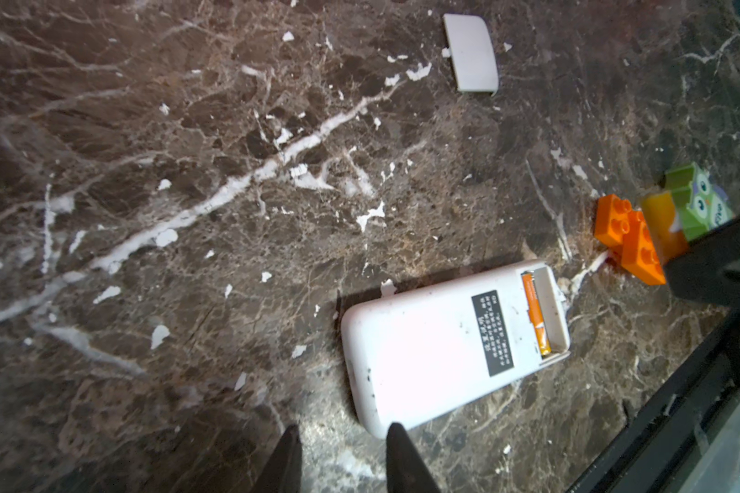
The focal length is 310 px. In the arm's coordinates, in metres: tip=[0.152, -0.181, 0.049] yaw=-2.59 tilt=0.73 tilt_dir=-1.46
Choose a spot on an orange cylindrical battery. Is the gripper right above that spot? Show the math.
Orange cylindrical battery: at (535, 311)
Going straight down, the gripper lands at: (302, 408)
Gap right in the image ≈ 0.127 m
Gap up in the image ≈ 0.040 m
Image right, in the arm's axes = (cos(yaw), sin(yaw)) = (cos(-2.59), sin(-2.59)) = (-0.852, -0.524)
Image up, in the arm's axes = (-sin(yaw), cos(yaw)) = (0.524, -0.852)
Move = gap right · image right + gap up · image up = 0.127 · (-0.852, -0.524) + 0.040 · (0.524, -0.852) = (-0.087, -0.101) m
Goal = tip + move = (0.152, -0.181) + (-0.087, -0.101) = (0.065, -0.282) m
Distance to move = √((-0.087)² + (-0.101)²) = 0.133 m
Lined up (within 0.02 m)? 0.133 ≥ 0.02, so no
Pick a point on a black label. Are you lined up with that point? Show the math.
Black label: at (486, 303)
Going straight down, the gripper lands at: (302, 408)
Gap right in the image ≈ 0.089 m
Gap up in the image ≈ 0.043 m
Image right, in the arm's axes = (cos(yaw), sin(yaw)) = (cos(-2.59), sin(-2.59)) = (-0.852, -0.524)
Image up, in the arm's axes = (-sin(yaw), cos(yaw)) = (0.524, -0.852)
Move = gap right · image right + gap up · image up = 0.089 · (-0.852, -0.524) + 0.043 · (0.524, -0.852) = (-0.053, -0.083) m
Goal = tip + move = (0.152, -0.181) + (-0.053, -0.083) = (0.099, -0.264) m
Distance to move = √((-0.053)² + (-0.083)²) = 0.098 m
Lined up (within 0.02 m)? 0.098 ≥ 0.02, so no
